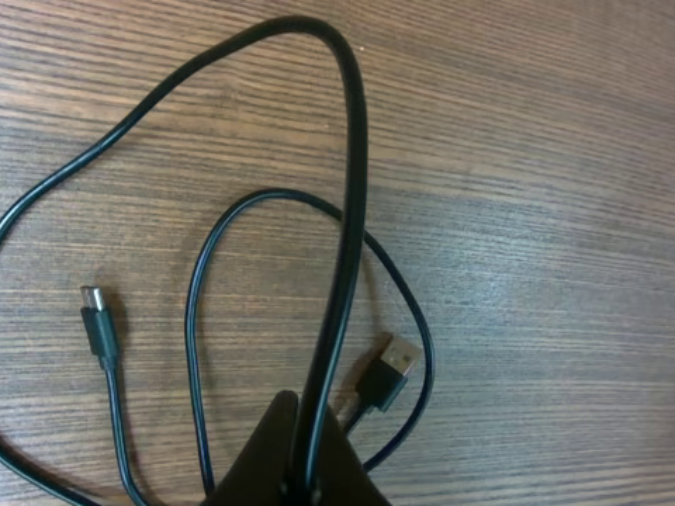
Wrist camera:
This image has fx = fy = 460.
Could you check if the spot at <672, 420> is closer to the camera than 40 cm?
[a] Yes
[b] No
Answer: a
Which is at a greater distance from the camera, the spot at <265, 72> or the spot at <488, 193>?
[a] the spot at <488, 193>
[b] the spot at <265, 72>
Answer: a
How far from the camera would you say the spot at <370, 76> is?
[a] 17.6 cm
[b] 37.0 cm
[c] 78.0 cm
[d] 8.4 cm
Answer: a
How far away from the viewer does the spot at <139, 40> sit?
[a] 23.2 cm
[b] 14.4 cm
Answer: b
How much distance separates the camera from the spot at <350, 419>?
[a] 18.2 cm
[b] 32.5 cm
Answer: a
